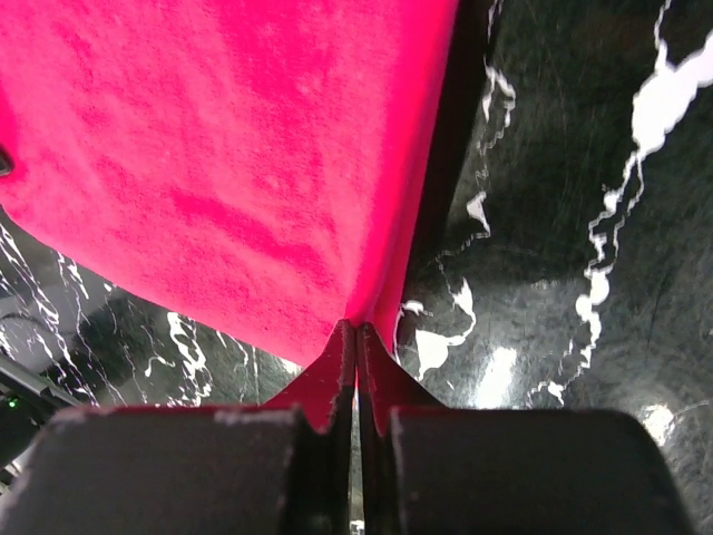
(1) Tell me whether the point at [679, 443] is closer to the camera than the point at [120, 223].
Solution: Yes.
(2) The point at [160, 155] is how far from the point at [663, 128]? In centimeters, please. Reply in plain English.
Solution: Somewhere around 16 centimetres.
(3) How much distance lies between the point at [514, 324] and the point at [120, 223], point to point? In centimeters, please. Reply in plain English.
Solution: They're about 17 centimetres apart.
